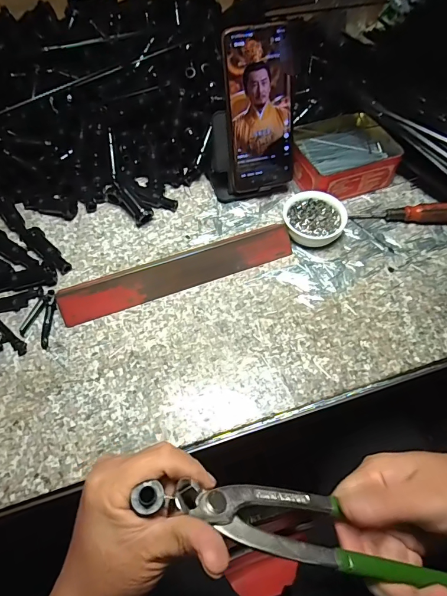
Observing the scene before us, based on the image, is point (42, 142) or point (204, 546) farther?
point (42, 142)

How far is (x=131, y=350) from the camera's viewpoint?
0.384m

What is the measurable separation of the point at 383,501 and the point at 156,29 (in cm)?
62.1

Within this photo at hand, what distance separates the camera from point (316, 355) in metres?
0.384

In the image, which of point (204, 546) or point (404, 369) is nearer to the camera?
point (204, 546)

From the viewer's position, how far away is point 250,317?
40.7cm

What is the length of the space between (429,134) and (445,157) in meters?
0.035

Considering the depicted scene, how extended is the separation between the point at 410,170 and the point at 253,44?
0.259 meters

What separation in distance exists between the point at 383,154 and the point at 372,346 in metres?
0.274

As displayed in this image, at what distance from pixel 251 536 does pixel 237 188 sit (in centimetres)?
37.5

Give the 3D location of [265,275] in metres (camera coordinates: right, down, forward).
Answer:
(0.047, -0.025, 0.436)

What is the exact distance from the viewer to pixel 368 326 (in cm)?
40.2

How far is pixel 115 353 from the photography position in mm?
383

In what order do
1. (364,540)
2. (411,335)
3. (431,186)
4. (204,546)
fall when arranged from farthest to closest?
1. (431,186)
2. (411,335)
3. (364,540)
4. (204,546)

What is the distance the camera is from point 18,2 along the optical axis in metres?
0.535

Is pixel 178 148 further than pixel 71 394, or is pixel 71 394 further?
pixel 178 148

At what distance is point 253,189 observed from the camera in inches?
19.06

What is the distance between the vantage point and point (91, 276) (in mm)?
434

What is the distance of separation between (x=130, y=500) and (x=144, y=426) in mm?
132

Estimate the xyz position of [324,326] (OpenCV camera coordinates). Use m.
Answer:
(0.105, 0.030, 0.402)

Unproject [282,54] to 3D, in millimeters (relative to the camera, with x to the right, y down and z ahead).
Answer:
(63, -261, 416)

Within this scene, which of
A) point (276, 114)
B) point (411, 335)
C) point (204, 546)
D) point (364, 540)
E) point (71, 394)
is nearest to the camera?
point (204, 546)

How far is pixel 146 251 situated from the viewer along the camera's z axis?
454 mm
